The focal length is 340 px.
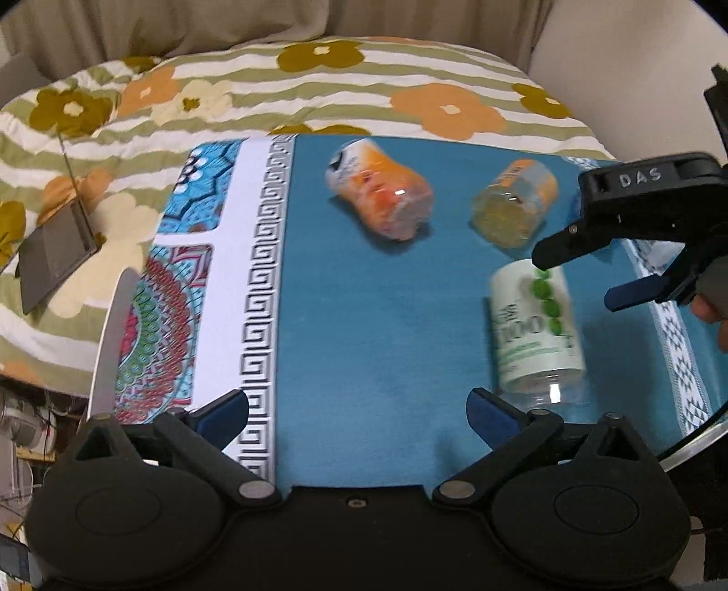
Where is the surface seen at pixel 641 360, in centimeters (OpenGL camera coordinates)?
(28.6, -4.7, -25.2)

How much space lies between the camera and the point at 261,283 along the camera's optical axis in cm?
26.7

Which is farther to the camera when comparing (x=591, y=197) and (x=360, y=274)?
(x=360, y=274)

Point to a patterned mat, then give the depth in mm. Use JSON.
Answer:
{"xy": [181, 296], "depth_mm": 258}

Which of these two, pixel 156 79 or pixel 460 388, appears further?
pixel 156 79

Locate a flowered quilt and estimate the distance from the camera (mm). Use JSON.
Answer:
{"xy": [318, 77], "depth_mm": 762}

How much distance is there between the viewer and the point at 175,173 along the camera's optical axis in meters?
0.593

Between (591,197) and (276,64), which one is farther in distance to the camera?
(276,64)

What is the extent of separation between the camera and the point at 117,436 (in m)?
0.072

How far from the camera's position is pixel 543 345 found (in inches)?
7.54

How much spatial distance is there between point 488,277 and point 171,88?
1077mm

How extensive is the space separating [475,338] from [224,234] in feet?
0.771

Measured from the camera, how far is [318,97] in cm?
71.8

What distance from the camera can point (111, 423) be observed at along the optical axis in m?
0.077

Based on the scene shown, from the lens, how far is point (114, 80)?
0.784 m

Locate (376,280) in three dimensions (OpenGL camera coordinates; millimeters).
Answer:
(14, 27, -275)

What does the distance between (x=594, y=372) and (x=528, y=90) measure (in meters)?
1.039

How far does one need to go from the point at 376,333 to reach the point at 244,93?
85.0 cm

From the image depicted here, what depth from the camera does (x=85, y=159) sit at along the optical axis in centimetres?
61.9
